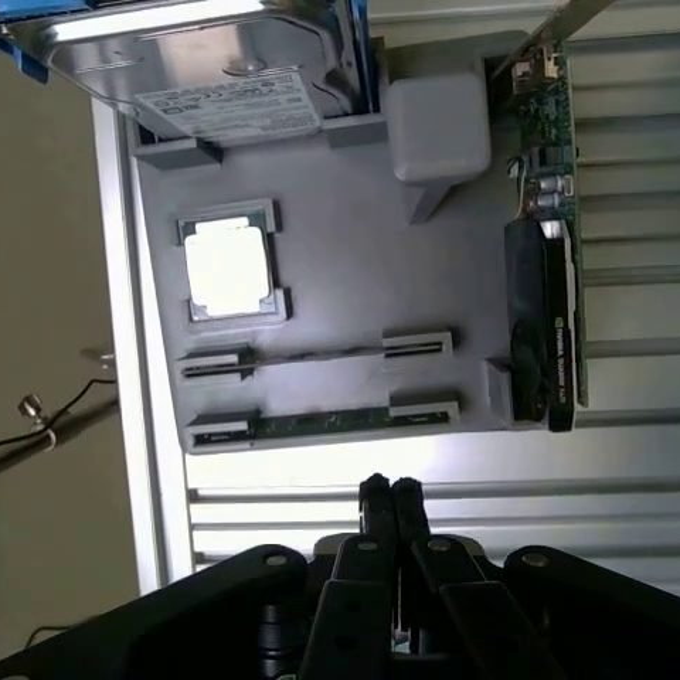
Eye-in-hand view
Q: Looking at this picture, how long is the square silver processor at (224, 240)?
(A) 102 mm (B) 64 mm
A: (B)
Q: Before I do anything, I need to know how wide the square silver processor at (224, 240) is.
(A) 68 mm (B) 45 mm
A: (B)
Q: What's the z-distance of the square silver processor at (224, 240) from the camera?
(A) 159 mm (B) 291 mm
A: (B)
